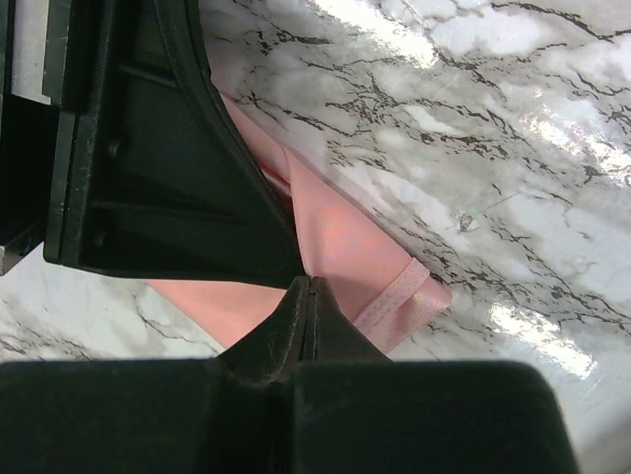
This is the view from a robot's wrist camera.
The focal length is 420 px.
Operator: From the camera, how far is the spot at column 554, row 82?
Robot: 0.131 meters
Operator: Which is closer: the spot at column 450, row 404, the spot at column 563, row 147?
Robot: the spot at column 450, row 404
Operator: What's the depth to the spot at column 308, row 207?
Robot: 0.152 meters
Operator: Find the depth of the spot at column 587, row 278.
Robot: 0.144 meters
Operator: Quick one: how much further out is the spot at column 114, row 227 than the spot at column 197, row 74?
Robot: 0.021 meters
